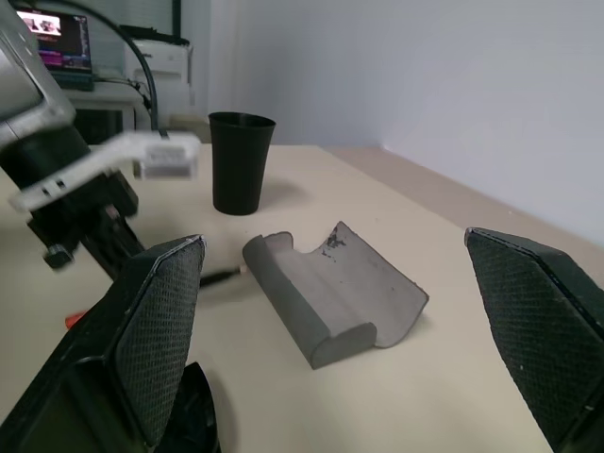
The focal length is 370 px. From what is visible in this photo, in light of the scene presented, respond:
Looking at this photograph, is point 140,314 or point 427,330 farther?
point 427,330

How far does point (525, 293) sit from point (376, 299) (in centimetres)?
27.1

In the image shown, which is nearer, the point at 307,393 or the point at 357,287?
the point at 307,393

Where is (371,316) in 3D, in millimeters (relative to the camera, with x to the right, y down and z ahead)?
(62, 81, 326)

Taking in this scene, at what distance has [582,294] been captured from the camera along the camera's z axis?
0.06 m

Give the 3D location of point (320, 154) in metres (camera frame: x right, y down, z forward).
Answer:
(0.042, -0.147, 0.794)

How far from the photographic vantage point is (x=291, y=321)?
29.1cm

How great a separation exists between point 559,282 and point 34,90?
24.9 cm

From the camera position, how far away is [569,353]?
63 millimetres

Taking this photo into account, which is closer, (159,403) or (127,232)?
(159,403)

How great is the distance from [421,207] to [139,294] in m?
0.57

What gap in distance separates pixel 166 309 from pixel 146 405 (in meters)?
0.02

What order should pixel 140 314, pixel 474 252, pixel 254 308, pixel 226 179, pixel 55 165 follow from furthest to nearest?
1. pixel 226 179
2. pixel 254 308
3. pixel 55 165
4. pixel 474 252
5. pixel 140 314

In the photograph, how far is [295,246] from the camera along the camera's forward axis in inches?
16.51

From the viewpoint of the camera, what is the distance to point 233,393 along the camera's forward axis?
0.24m

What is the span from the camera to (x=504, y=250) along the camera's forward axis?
0.08 m

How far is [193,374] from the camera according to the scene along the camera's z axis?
214mm

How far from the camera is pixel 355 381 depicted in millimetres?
259

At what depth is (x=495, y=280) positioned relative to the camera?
0.284 ft

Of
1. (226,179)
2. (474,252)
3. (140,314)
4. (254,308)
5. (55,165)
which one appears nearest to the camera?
(140,314)

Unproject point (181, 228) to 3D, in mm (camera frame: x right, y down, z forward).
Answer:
(-134, 6, 421)
